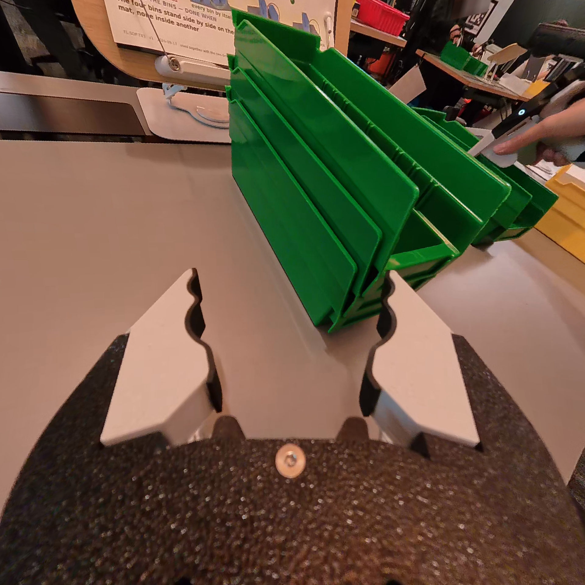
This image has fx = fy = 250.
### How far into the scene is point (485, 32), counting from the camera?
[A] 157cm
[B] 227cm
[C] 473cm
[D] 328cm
[D]

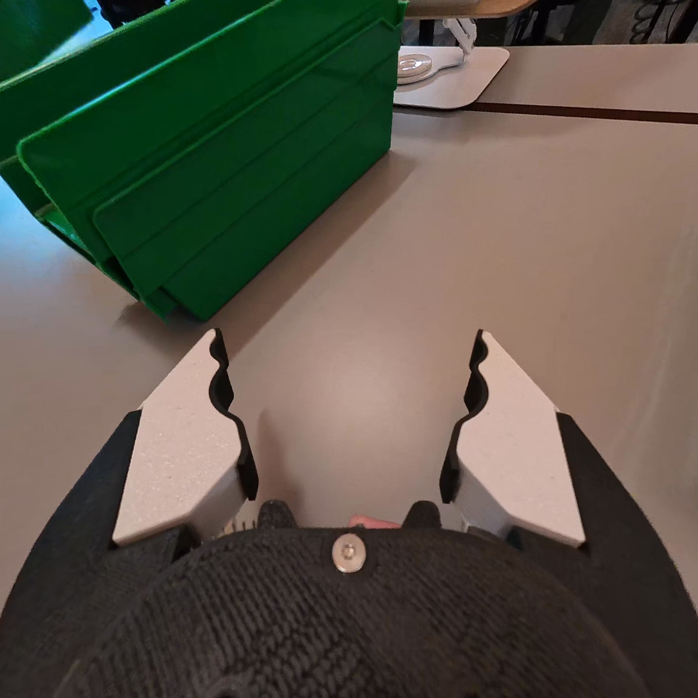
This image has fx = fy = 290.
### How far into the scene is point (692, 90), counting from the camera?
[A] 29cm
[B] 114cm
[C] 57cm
[A]

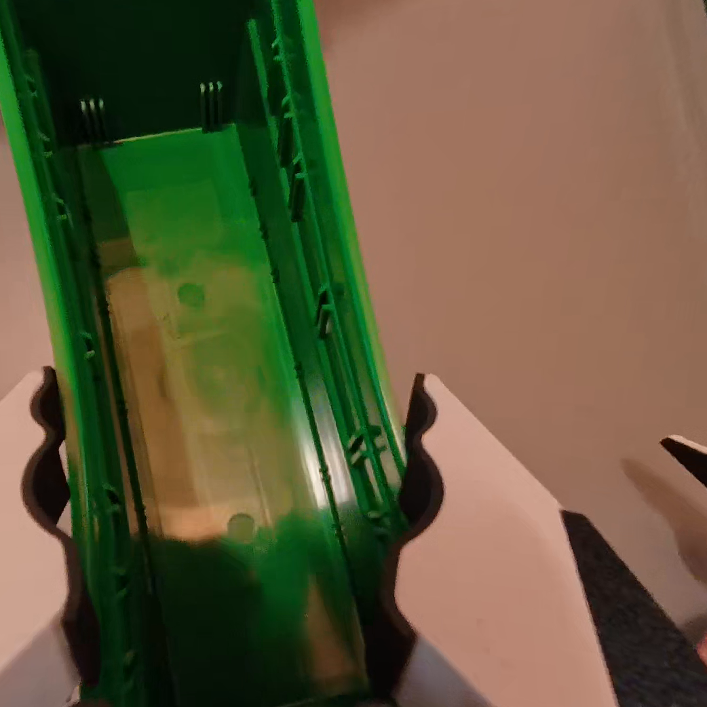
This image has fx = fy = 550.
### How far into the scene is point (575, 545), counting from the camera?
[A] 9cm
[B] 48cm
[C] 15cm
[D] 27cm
[A]

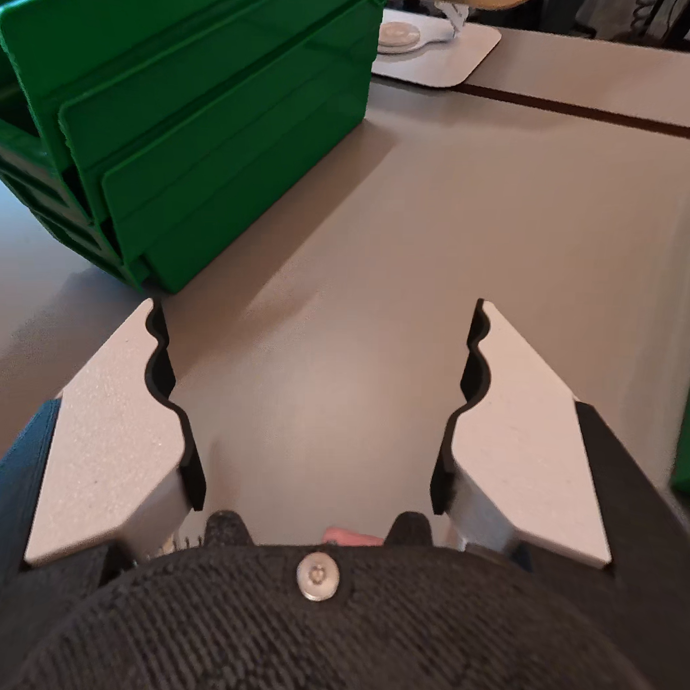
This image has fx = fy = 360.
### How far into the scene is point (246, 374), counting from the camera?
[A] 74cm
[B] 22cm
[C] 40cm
[B]

